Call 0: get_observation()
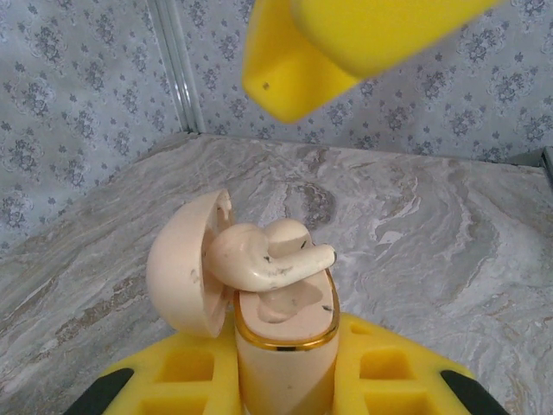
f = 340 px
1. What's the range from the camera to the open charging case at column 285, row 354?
60 mm
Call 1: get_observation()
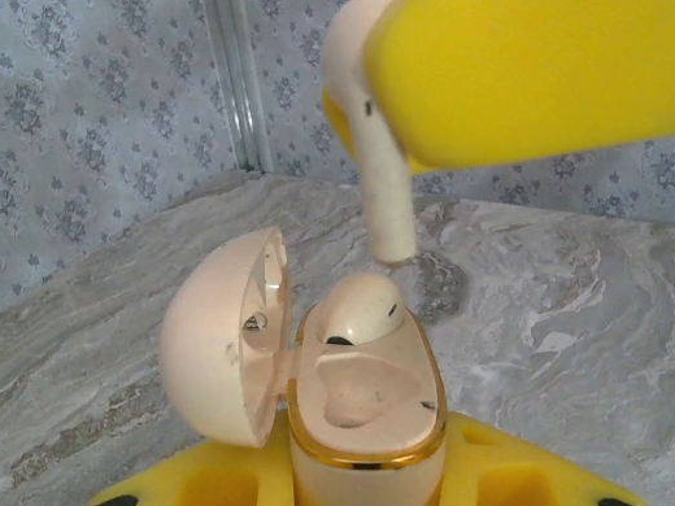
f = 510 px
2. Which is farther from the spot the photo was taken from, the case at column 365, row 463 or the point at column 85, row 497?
The point at column 85, row 497
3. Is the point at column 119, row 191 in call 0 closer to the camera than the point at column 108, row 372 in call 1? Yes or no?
No
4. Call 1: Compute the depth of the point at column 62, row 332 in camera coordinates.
470 mm
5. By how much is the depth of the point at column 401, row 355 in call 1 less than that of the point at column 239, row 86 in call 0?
663 mm
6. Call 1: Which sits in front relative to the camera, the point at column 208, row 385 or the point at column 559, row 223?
The point at column 208, row 385
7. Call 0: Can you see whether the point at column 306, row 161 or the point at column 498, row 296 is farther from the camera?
The point at column 306, row 161
